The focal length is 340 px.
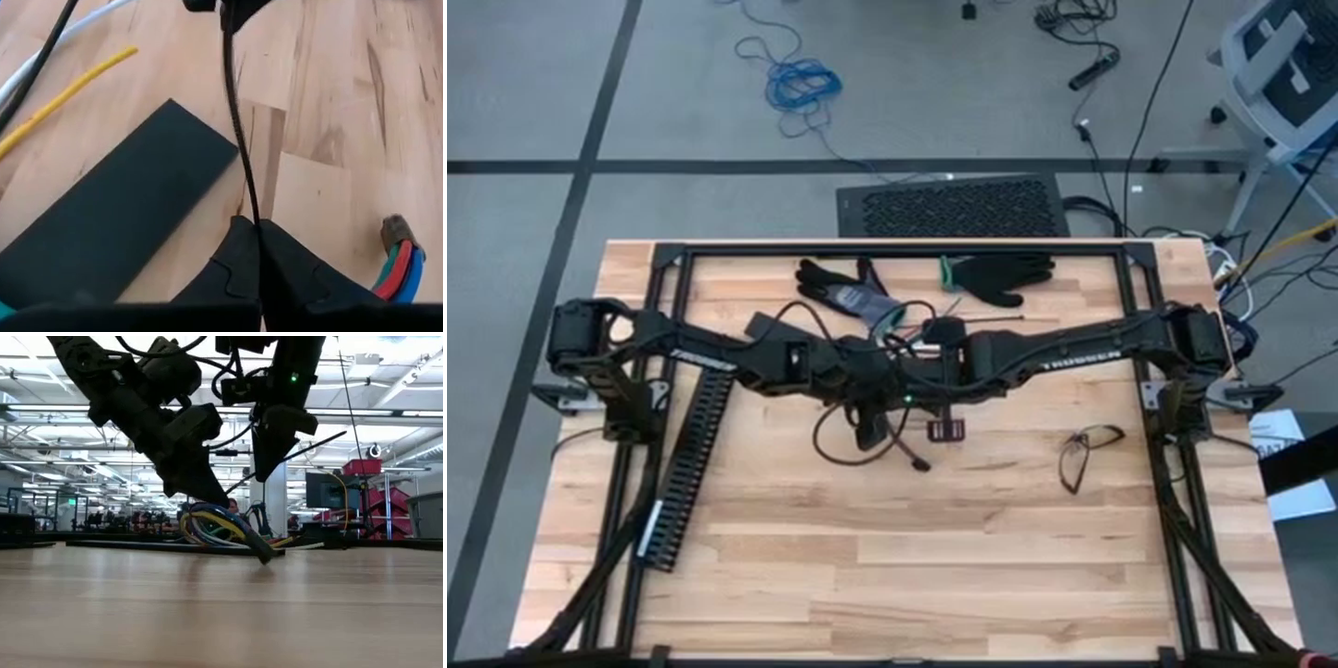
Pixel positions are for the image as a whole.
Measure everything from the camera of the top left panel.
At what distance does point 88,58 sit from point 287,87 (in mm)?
126

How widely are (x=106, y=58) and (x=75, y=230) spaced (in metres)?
0.108

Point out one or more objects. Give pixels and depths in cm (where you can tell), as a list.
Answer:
- flat black rectangular strip (102, 232): 16.2 cm
- thin black zip tie strand (236, 118)

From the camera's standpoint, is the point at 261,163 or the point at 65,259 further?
the point at 261,163

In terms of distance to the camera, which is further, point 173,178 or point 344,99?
point 344,99

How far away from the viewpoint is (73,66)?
201mm

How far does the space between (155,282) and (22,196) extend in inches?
3.01

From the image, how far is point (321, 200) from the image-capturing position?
193mm

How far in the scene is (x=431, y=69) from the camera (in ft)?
0.853

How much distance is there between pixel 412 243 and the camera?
0.151 meters

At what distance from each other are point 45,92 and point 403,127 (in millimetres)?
227

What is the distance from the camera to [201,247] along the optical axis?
16.8 centimetres

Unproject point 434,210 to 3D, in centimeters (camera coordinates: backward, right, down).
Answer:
(-20.4, 13.1, 2.8)

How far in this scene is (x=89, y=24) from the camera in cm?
21.7

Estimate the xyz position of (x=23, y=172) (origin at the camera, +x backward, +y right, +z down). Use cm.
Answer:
(-16.9, -9.8, 0.3)

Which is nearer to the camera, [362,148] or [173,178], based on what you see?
[173,178]

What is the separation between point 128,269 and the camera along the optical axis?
0.510ft

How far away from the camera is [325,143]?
211 millimetres
